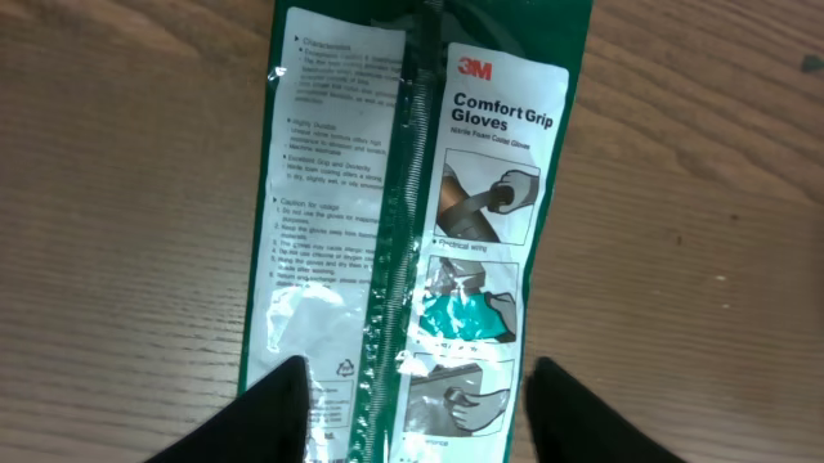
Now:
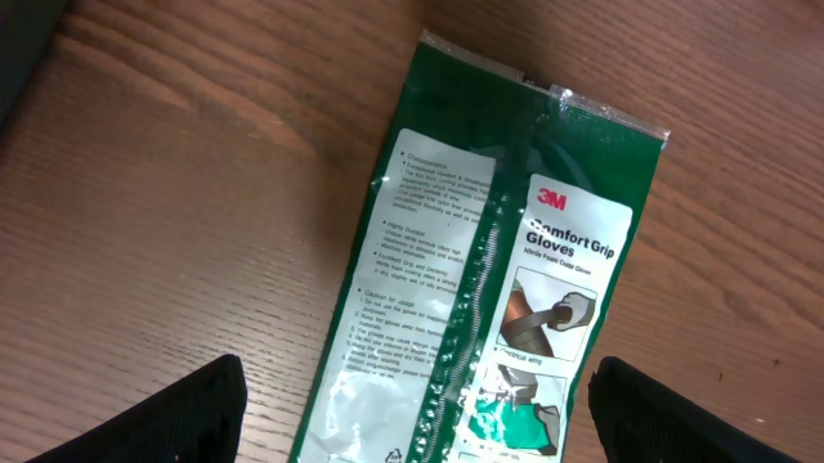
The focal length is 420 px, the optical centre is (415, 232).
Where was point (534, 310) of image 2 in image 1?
[471, 194]
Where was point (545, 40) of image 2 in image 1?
out of view
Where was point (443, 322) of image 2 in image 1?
[374, 222]
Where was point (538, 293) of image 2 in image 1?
[473, 175]
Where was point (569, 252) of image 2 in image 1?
[502, 126]
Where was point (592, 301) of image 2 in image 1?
[535, 178]
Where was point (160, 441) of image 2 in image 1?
on the gripper
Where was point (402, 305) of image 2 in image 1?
[325, 209]
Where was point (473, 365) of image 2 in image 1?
[413, 263]
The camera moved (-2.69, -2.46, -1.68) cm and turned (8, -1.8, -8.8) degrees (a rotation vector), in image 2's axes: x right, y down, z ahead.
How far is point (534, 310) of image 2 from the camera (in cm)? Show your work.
Match in image 1: (471, 194)
Lens distortion: small
Corrected for the turn = (471, 194) rotated by (-8, 1.8, 8.8) degrees = (485, 263)
Parallax in x = 485 - 534 = -49 px
Pixels from centre = 485 - 415 = 70 px
Depth = (focal length * move right - pixels from centre * move ahead) / parallax = (420 * (-2.69) - 70 * (-1.68)) / (-49) = (-1129.8 - (-117.6)) / (-49) = -1012.2 / (-49) = 20.7 cm
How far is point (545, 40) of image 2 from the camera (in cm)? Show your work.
Match in image 1: out of view, so can't triangulate
Estimated depth: about 22.3 cm
